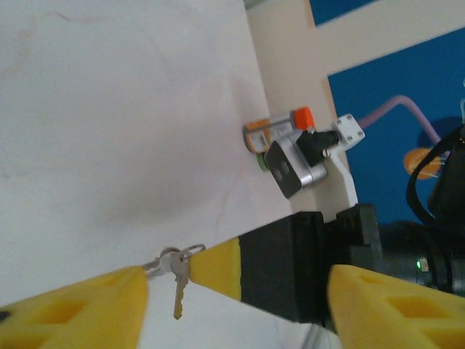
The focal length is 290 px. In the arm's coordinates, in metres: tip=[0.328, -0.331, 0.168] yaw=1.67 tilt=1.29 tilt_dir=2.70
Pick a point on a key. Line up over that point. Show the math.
Key: at (179, 258)
Spot straight below the gripper: (9, 299)
Error right in the image ≈ 0.058 m
Error up in the image ≈ 0.025 m
Image right, in the arm's axes = (cos(yaw), sin(yaw)) = (cos(1.67), sin(1.67)) = (-0.099, 0.995)
Image up, in the arm's axes = (-sin(yaw), cos(yaw)) = (-0.995, -0.099)
Move = error right × image right + error up × image up = 0.058 × (-0.099, 0.995) + 0.025 × (-0.995, -0.099) = (-0.031, 0.055) m
Goal = tip + move = (0.328, -0.331) + (-0.031, 0.055) = (0.297, -0.276) m
Distance to move = √((-0.031)² + 0.055²) = 0.063 m
Lined up already (within 0.02 m)? 0.063 ≥ 0.02, so no
